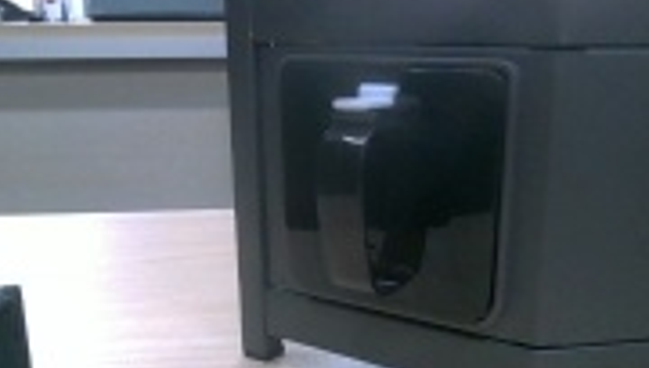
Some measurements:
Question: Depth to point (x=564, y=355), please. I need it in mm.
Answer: 195

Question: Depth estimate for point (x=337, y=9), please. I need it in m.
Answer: 0.21

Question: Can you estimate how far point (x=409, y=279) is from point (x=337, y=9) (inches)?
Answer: 3

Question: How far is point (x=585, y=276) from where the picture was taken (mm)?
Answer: 193

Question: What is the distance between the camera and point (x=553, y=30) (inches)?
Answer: 7

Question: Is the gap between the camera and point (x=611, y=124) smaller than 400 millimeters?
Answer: yes

